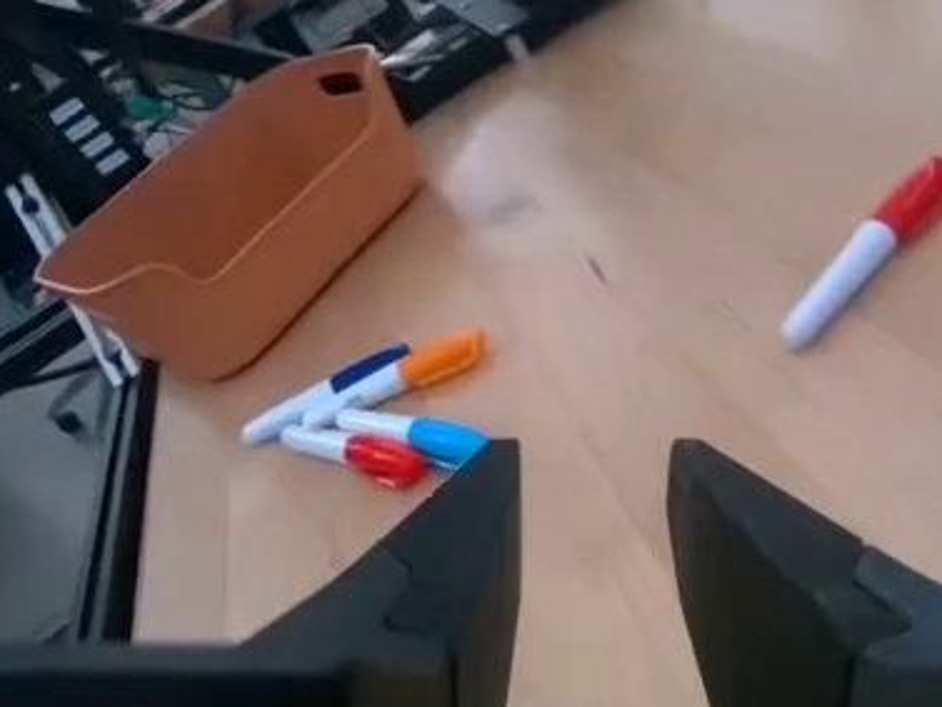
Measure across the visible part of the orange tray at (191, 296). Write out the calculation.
Actual span: about 17.9 cm
Edge pixels: (119, 333), (390, 100)
Span in the image = sqrt((390 - 119)^2 + (333 - 100)^2) = 357 px
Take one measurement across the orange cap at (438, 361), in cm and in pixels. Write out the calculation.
Actual span: about 3.5 cm
Edge pixels: (404, 377), (483, 341)
Span in the image = sqrt((483 - 404)^2 + (377 - 341)^2) = 87 px
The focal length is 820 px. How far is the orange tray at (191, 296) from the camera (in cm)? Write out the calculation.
Depth = focal length * actual span / span in the image = 820 * 17.9 / 357 = 41.1 cm
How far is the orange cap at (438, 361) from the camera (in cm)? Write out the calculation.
Depth = focal length * actual span / span in the image = 820 * 3.5 / 87 = 33.0 cm
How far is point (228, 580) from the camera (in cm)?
29.6
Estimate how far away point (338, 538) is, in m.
0.285
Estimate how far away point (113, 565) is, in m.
0.333
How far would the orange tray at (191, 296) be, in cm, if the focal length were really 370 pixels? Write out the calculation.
Depth = focal length * actual span / span in the image = 370 * 17.9 / 357 = 18.6 cm
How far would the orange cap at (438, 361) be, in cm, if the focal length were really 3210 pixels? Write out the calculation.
Depth = focal length * actual span / span in the image = 3210 * 3.5 / 87 = 129.1 cm
